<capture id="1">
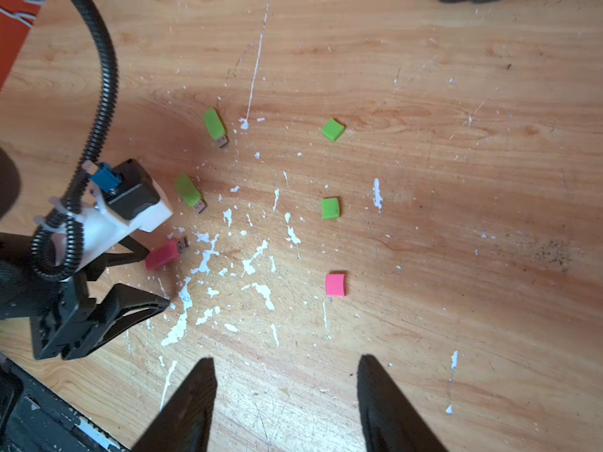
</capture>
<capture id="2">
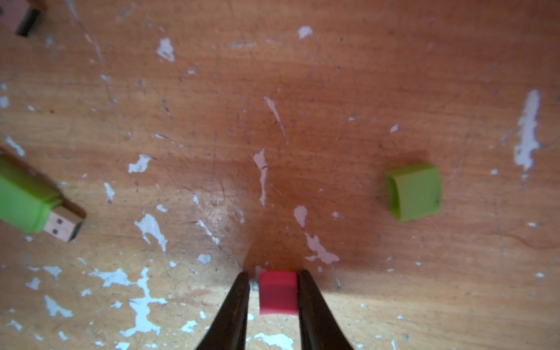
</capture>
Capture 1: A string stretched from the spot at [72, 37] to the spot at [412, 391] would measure 0.715 metres.
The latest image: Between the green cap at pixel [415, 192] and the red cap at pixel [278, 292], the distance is 0.070 metres.
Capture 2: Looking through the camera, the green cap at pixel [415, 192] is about 0.074 metres away.
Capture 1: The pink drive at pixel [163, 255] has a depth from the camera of 0.314 metres.
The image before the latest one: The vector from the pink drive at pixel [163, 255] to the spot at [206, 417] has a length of 0.262 metres.
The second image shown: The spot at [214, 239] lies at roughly 0.093 metres from the camera.
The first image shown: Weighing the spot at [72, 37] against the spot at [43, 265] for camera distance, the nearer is the spot at [43, 265].
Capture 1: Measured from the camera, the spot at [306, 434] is 0.242 metres away.
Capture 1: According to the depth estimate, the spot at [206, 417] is 0.088 metres from the camera.
